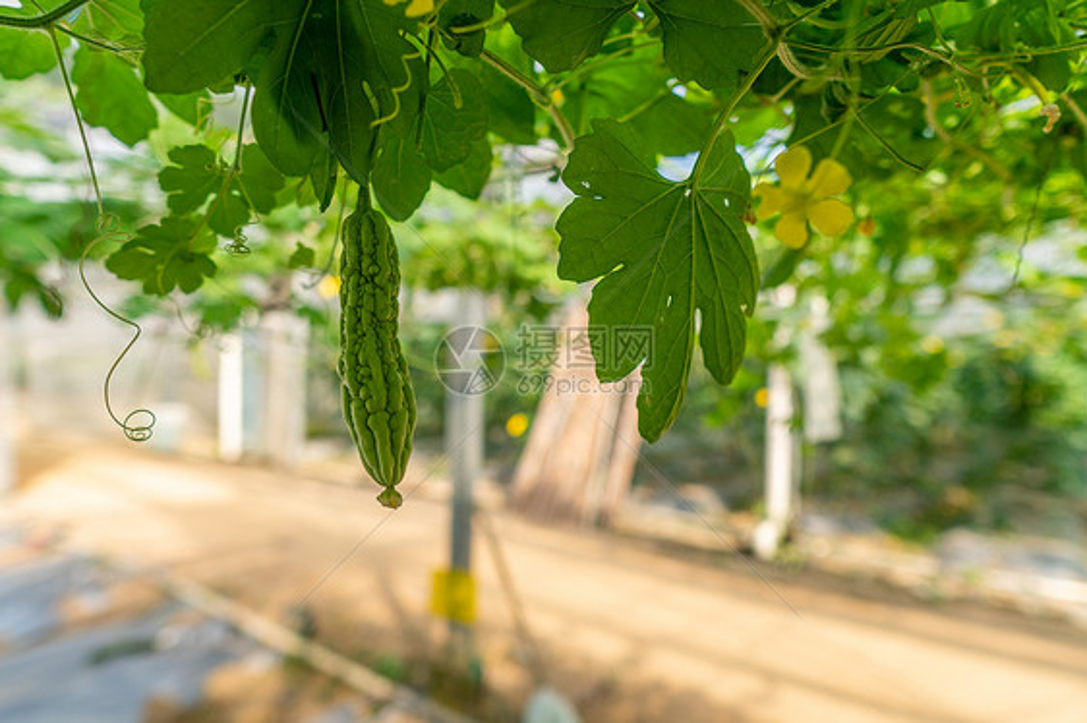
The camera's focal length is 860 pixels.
(1) How much is the width of the yellow flower located at (805, 198)?
Solution: 5.4 cm
(2) The green leaf located at (658, 263) width?
Solution: 12.4 cm
(3) Estimate the physical length of the hanging bitter gourd located at (374, 350) from the picture.
Solution: 18.5 cm
(4) Longest visible extent of the green leaf located at (658, 263)?
Solution: 19.6 cm
(5) What's the depth to the yellow flower located at (805, 198)?
Solution: 48.0 cm
